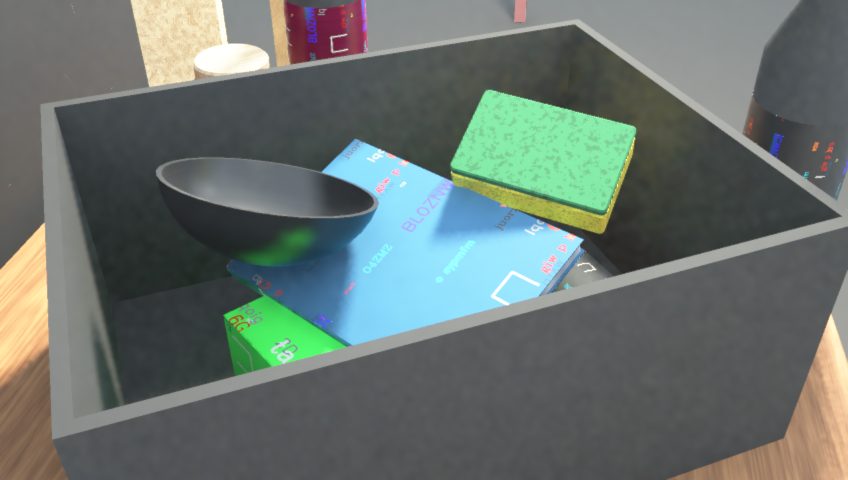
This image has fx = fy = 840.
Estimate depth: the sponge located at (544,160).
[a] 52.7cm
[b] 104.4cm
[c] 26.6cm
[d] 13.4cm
[a]
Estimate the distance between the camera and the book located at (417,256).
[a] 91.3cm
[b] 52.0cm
[b]
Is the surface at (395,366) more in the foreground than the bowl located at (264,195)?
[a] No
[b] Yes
[b]
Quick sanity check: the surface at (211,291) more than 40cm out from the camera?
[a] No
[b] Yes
[b]
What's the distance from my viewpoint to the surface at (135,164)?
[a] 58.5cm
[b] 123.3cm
[a]
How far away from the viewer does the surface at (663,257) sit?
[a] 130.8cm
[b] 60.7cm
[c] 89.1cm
[b]
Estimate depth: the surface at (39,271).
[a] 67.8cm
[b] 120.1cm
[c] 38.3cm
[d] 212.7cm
[a]
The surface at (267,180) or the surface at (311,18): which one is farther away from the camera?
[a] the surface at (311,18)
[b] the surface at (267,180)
[a]
